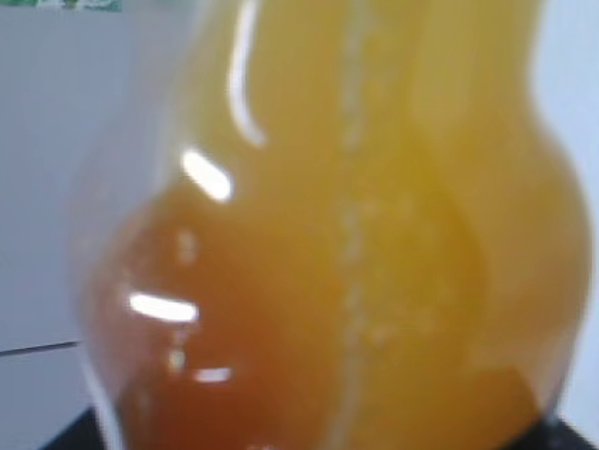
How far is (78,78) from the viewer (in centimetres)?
37.9

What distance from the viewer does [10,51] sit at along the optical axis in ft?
1.190

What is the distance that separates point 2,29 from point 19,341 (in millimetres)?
162

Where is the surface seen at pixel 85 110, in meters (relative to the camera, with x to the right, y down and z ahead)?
(-0.116, -0.062, 0.382)

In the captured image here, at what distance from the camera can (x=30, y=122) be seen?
36.9 cm

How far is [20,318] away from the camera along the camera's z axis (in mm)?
374

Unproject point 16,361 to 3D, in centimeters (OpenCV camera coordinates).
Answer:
(-15.0, 7.2, 37.4)

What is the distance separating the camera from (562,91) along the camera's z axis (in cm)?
22.4

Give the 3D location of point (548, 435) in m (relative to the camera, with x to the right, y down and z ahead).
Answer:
(0.033, 0.028, 0.093)

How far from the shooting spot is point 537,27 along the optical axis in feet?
0.760

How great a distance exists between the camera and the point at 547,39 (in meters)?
0.228

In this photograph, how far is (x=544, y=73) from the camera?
230mm

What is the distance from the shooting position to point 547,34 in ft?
0.748
